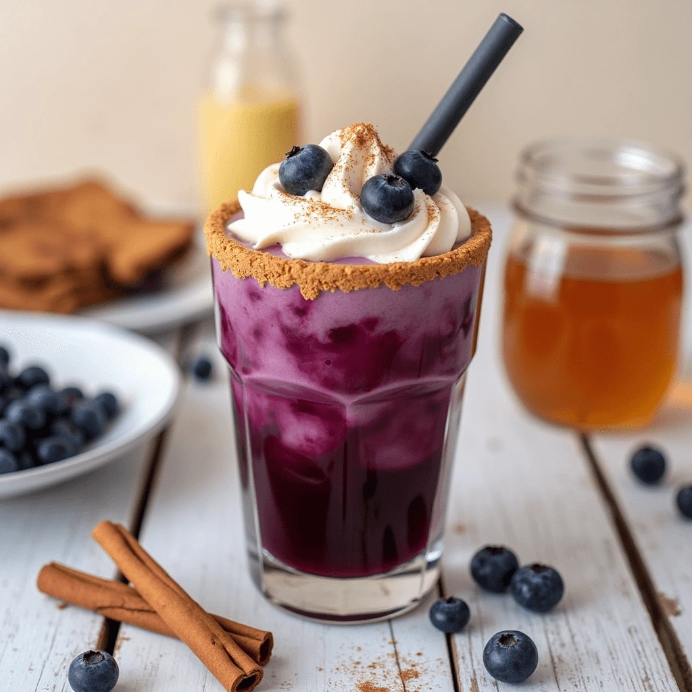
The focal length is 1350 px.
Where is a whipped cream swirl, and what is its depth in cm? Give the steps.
Position in the image: (344, 209)
Endpoints: (240, 205), (467, 216)
Apparent span = √((467 − 240)² + (216 − 205)²) = 227 px
Real span ≈ 6.6 cm
Distance = focal length × real span ÷ apparent span = 1350 × 6.6 ÷ 227 = 39.3 cm
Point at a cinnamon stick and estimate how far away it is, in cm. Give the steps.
Position in the image: (137, 606)
Endpoints: (39, 577), (272, 647)
Apparent span = √((272 − 39)² + (647 − 577)²) = 243 px
Real span ≈ 7.7 cm
Distance = focal length × real span ÷ apparent span = 1350 × 7.7 ÷ 243 = 42.8 cm
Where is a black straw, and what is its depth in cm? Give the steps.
Position in the image: (467, 84)
Endpoints: (422, 149), (512, 19)
Apparent span = √((512 − 422)² + (149 − 19)²) = 158 px
Real span ≈ 4.8 cm
Distance = focal length × real span ÷ apparent span = 1350 × 4.8 ÷ 158 = 41.0 cm
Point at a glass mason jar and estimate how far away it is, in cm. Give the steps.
Position in the image: (594, 281)
Endpoints: (587, 428), (600, 140)
Apparent span = √((600 − 587)² + (428 − 140)²) = 288 px
Real span ≈ 11.8 cm
Distance = focal length × real span ÷ apparent span = 1350 × 11.8 ÷ 288 = 55.3 cm
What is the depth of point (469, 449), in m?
0.543
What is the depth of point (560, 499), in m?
0.505
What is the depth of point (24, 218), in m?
0.716
